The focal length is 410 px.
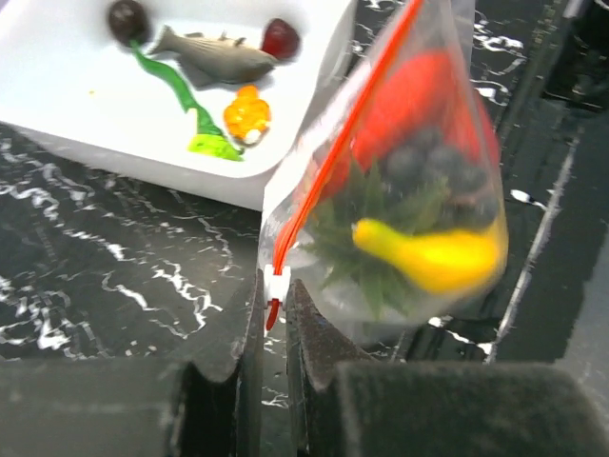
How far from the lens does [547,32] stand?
0.522m

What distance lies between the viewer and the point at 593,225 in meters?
0.425

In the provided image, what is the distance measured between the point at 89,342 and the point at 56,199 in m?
0.210

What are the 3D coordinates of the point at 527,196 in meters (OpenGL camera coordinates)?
(0.235, 0.034, -0.447)

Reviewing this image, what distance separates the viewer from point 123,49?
2.001ft

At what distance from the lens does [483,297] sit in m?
0.414

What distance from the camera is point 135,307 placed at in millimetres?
461

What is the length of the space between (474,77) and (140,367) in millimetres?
560

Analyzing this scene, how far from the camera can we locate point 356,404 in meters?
0.032

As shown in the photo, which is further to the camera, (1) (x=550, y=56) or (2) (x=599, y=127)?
(1) (x=550, y=56)

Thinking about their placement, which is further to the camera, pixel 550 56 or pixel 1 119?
pixel 550 56

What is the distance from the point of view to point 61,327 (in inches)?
18.27

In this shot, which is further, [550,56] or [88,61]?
[88,61]

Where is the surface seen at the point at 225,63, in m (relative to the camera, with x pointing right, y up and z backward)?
(-0.103, 0.215, -0.532)

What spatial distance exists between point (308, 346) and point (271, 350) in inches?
14.04

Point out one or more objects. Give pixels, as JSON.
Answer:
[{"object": "zipper", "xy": [342, 143]}, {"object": "banana", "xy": [432, 257]}]

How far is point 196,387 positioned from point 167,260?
18.18 inches

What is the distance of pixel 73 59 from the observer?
0.572 m
